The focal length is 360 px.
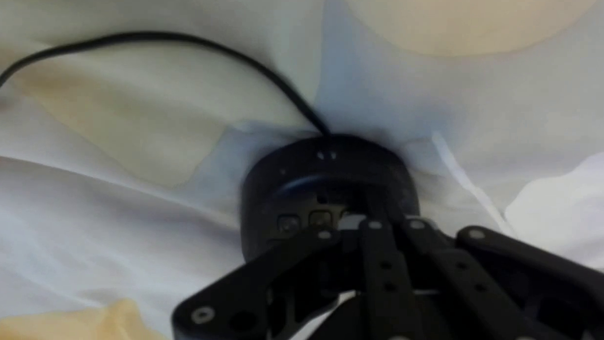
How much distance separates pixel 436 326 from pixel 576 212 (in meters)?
0.177

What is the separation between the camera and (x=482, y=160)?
190 millimetres

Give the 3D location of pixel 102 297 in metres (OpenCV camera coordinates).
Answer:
(-0.129, 0.083, 0.235)

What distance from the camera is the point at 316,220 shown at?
17.6cm

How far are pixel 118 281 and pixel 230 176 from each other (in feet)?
0.344

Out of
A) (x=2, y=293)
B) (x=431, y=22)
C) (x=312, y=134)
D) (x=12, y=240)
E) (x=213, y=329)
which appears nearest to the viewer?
(x=213, y=329)

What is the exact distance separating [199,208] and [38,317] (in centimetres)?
14.6

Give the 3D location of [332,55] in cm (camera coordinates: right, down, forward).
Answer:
(1.4, -5.2, 16.4)

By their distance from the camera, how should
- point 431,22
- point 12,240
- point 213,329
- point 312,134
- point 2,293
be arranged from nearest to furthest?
1. point 213,329
2. point 431,22
3. point 312,134
4. point 12,240
5. point 2,293

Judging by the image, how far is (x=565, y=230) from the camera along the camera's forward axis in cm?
21.1

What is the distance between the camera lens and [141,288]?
9.10 inches

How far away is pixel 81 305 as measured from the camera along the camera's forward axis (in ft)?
0.786

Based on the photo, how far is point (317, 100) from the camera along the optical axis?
175 mm

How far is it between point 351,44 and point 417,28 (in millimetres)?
29

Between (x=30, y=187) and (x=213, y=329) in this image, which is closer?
(x=213, y=329)

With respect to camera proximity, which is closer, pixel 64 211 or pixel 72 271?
pixel 64 211

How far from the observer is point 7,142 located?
17.9cm

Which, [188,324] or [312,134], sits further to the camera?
[312,134]

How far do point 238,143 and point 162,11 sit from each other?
68 mm

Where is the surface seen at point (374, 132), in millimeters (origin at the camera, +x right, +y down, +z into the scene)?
(37, -19, 183)

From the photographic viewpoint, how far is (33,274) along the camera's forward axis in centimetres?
22.3

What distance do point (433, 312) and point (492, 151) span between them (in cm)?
12.9

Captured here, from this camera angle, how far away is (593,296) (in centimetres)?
9.1
